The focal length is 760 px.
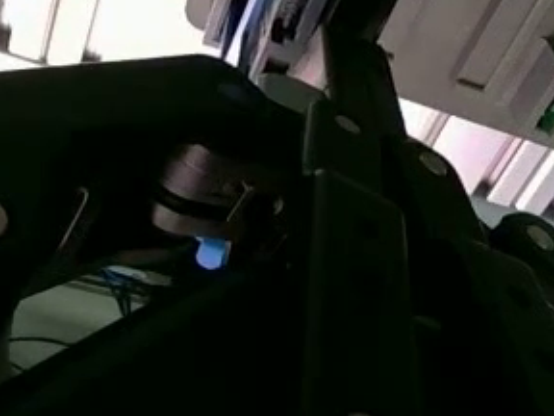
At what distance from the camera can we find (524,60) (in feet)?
1.052

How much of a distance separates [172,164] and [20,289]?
1.45 inches

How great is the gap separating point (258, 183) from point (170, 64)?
0.075 feet

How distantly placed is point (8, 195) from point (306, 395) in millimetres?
38

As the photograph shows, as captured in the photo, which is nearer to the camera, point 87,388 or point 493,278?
point 87,388

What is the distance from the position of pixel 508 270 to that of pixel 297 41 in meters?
0.077

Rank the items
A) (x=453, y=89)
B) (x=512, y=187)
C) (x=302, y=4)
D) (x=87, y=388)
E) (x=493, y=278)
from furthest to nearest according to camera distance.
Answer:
(x=512, y=187) → (x=453, y=89) → (x=302, y=4) → (x=493, y=278) → (x=87, y=388)

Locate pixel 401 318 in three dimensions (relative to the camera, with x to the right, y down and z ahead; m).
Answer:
(0.013, 0.012, 0.083)

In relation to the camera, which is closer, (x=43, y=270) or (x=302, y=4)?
(x=43, y=270)

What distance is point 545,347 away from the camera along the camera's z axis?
0.088 metres

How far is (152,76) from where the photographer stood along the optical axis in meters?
0.111

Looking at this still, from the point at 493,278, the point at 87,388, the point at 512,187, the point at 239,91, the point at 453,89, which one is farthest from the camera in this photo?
the point at 512,187

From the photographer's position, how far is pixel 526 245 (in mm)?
121

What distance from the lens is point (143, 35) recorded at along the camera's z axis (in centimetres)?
32.9

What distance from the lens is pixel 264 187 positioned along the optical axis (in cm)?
11.4

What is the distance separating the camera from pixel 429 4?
30.6 centimetres

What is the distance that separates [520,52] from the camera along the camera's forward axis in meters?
0.310

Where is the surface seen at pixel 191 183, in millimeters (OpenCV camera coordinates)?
(-12, -4, 111)

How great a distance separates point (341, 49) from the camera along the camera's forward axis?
0.480ft

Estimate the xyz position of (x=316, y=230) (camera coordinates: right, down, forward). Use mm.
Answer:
(5, 2, 90)

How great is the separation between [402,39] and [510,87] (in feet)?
0.181

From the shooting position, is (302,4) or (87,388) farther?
(302,4)

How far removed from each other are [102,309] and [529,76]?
1.202m
